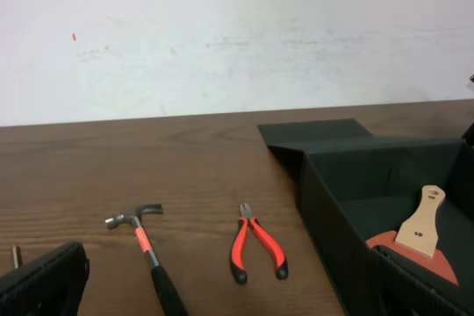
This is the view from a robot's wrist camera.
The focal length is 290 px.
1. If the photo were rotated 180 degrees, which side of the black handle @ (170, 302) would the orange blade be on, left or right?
left
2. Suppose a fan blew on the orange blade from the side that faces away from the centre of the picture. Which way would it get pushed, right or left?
left
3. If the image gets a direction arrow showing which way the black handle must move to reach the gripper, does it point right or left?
right
